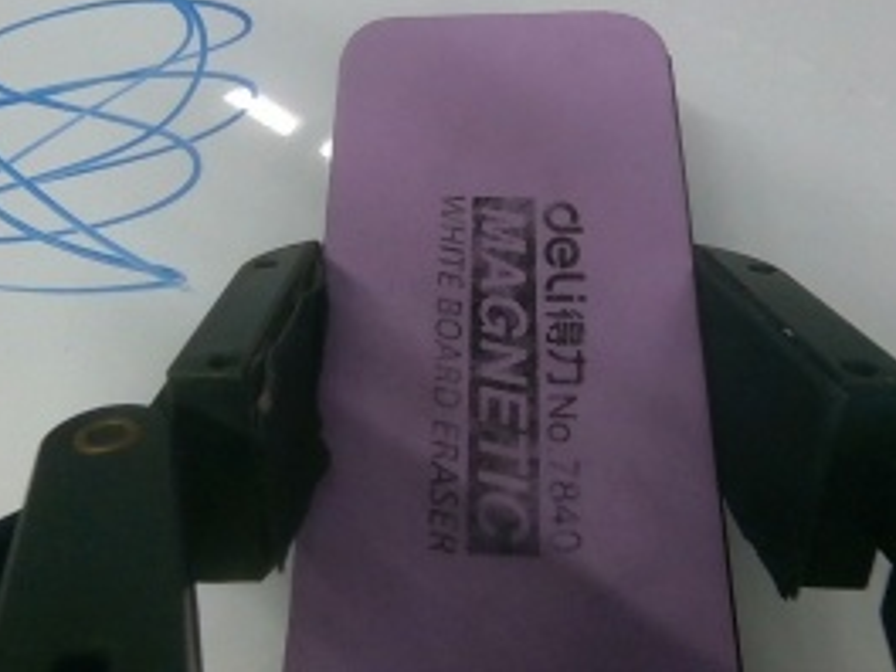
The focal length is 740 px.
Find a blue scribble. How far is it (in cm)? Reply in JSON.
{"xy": [15, 188], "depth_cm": 14.2}
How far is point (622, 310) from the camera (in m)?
0.084
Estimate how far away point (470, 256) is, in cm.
8.7
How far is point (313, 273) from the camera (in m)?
0.088
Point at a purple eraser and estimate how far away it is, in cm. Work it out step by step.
Position in the image: (514, 541)
Edges: (327, 342), (697, 342)
Span in pixels = 697 - 327 = 370 px
Physical span ≈ 4.2 cm
Depth = focal length · physical span / span in pixels = 740 · 4.2 / 370 = 8.4 cm
